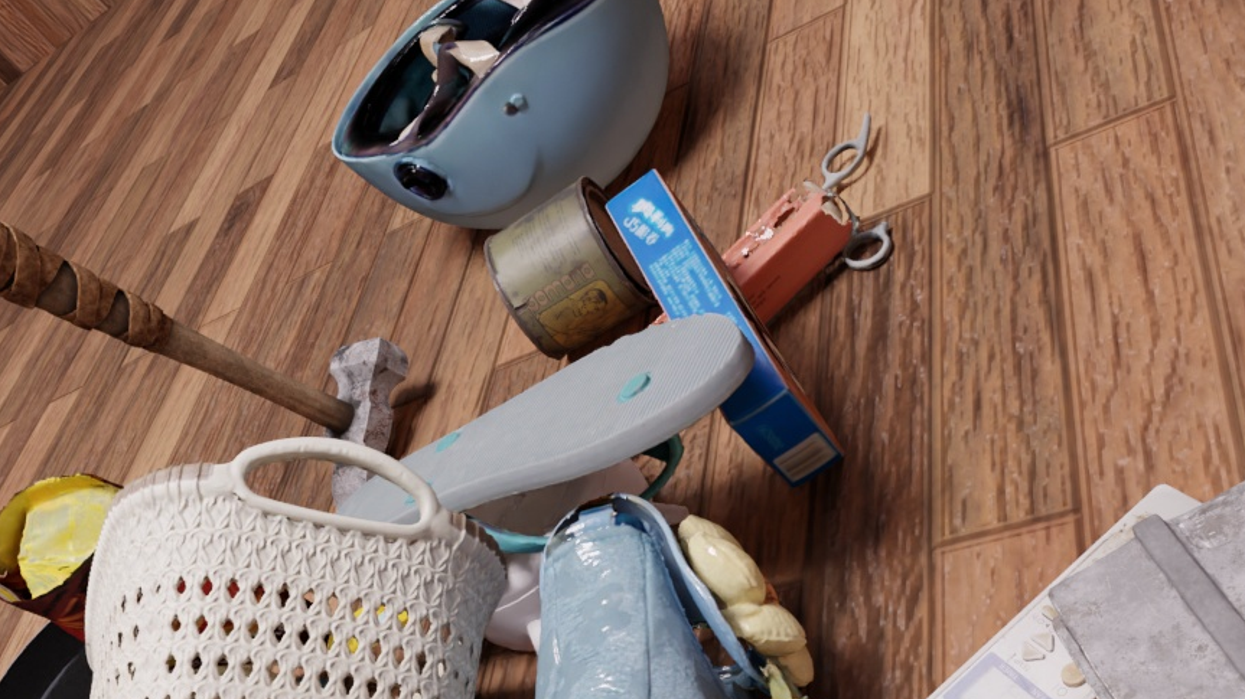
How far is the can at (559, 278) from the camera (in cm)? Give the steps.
Opposite edges: (525, 214), (601, 342)
Actual size ≈ 9.3 cm
Apparent size = √((601 − 525)² + (342 − 214)²) = 149 px
Focal length ≈ 1320 px
Distance = focal length × actual size ÷ apparent size = 1320 × 9.3 ÷ 149 = 82.4 cm
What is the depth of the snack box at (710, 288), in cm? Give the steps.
Opposite edges: (624, 188), (810, 478)
Actual size ≈ 17.1 cm
Apparent size = √((810 − 624)² + (478 − 188)²) = 345 px
Distance = focal length × actual size ÷ apparent size = 1320 × 17.1 ÷ 345 = 65.4 cm
